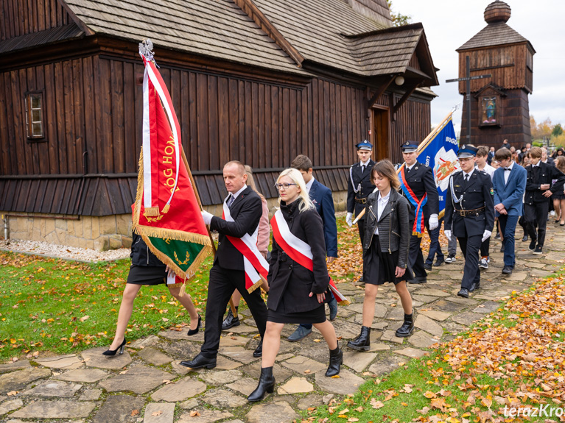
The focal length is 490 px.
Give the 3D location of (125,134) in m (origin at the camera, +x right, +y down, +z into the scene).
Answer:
(-3.11, -1.54, 9.84)

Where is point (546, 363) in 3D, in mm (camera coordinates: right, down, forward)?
(2520, 1450, 4639)

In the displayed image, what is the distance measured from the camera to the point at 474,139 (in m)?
33.5

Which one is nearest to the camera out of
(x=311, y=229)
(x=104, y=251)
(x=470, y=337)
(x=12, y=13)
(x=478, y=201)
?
(x=311, y=229)

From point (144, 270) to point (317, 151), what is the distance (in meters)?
10.6

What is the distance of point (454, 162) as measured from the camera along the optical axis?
940 cm

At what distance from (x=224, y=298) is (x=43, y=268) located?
17.8 ft

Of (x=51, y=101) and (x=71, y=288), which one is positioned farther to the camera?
(x=51, y=101)

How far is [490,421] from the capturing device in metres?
3.72

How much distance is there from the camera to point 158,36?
33.4ft

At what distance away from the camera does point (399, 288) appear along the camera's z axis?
5421 mm

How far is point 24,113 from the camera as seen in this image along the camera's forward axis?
1090cm

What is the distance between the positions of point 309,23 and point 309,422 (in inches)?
611

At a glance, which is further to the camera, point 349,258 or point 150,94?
point 349,258

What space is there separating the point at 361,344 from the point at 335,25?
52.6 ft

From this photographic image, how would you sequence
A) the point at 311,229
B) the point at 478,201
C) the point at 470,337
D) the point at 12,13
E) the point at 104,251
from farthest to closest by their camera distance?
the point at 12,13 → the point at 104,251 → the point at 478,201 → the point at 470,337 → the point at 311,229

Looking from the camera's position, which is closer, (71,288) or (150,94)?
(150,94)

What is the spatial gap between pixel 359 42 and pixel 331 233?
1340cm

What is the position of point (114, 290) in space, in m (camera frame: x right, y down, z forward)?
(-2.53, 1.20, 7.47)

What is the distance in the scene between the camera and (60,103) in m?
10.1

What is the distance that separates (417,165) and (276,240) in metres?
4.15

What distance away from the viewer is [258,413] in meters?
4.01

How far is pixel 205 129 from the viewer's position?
11434 millimetres
